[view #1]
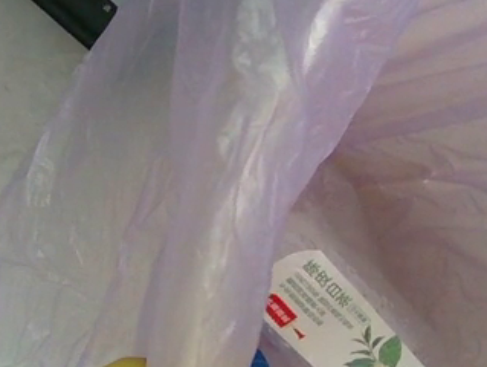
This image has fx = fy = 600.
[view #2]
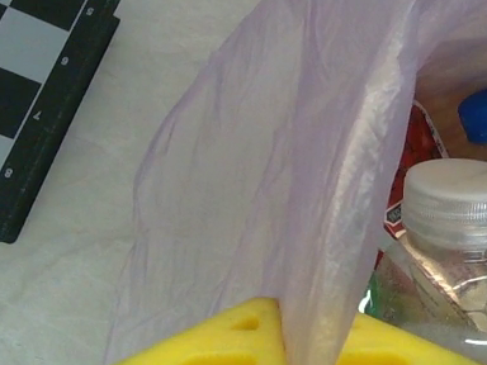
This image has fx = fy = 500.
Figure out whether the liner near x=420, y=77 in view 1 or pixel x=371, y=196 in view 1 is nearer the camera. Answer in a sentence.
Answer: It's the liner near x=420, y=77 in view 1.
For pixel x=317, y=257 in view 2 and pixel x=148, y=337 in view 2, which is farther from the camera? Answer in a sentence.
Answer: I'd go with pixel x=148, y=337 in view 2.
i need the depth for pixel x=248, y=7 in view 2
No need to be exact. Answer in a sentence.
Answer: The camera is 0.42 m from pixel x=248, y=7 in view 2.
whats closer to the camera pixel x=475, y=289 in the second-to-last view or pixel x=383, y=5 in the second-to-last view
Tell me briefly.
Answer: Going with pixel x=383, y=5 in the second-to-last view.
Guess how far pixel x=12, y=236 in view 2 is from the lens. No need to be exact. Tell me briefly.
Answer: Approximately 0.34 m.
